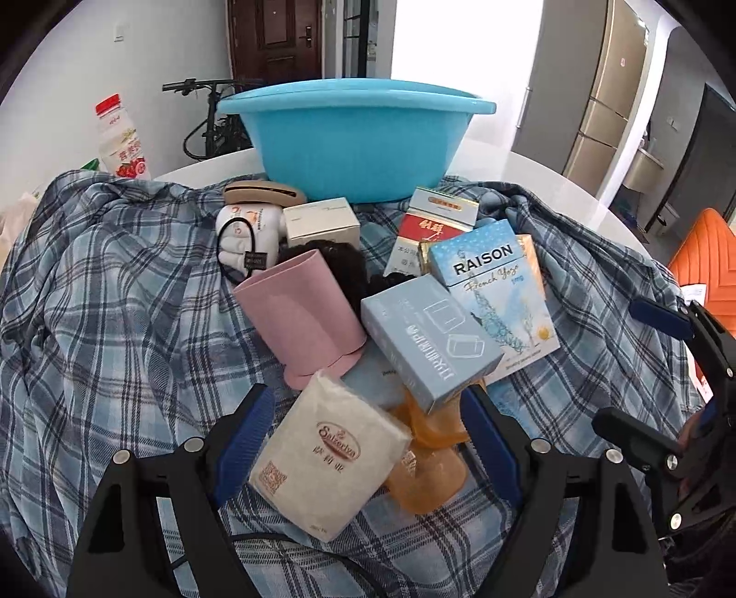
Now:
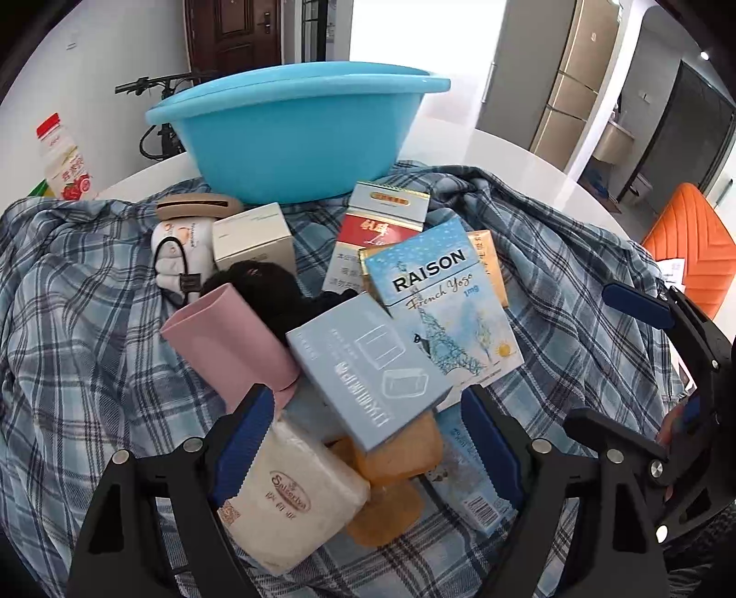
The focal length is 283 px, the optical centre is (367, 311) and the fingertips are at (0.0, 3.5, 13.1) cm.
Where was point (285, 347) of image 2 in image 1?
[356, 314]
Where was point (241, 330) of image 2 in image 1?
[322, 291]
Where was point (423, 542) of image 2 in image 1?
[464, 516]
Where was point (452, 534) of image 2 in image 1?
[490, 510]
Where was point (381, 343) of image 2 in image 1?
[445, 313]
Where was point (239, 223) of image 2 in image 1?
[310, 211]
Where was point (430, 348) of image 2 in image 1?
[483, 325]
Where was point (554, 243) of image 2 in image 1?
[583, 257]
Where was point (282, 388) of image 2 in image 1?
[349, 352]
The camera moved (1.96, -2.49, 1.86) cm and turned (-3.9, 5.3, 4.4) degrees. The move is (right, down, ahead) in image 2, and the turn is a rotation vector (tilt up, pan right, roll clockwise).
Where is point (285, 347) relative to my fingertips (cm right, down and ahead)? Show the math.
In image 1: (356, 314)
Lens distortion: small
Without the rotation = (356, 314) rotated by (3.9, -5.3, -4.4) degrees = (329, 297)
Disparity in y = 297 - 347 = -50 px
Pixels from centre = 297 - 311 = -14 px
Depth = (focal length * move down - pixels from centre * move ahead) / disparity = (283 * (-2.49) - (-14) * 1.86) / (-50) = (-704.67 - (-26.04)) / (-50) = -678.63 / (-50) = 13.6 cm
Right of the camera ~ -4.1 cm
Down from the camera ~ 1.8 cm
Offset = (right, down, depth) - fingertips = (-4.1, 1.8, 13.6) - (0.0, 3.5, 13.1) = (-4.1, -1.7, 0.5) cm
Between the fingers? maybe
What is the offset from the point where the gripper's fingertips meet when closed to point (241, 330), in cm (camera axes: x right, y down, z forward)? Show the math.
In image 1: (322, 291)
Lens distortion: small
Without the rotation = (322, 291) rotated by (3.9, -5.3, -4.4) degrees = (292, 276)
Disparity in y = 276 - 330 = -54 px
Pixels from centre = 276 - 311 = -35 px
Depth = (focal length * move down - pixels from centre * move ahead) / disparity = (283 * (-2.49) - (-35) * 1.86) / (-54) = (-704.67 - (-65.1)) / (-54) = -639.57 / (-54) = 11.8 cm
Right of the camera ~ -5.7 cm
Down from the camera ~ 0.8 cm
Offset = (right, down, depth) - fingertips = (-5.7, 0.8, 11.8) - (0.0, 3.5, 13.1) = (-5.7, -2.7, -1.3) cm
Between the fingers? no
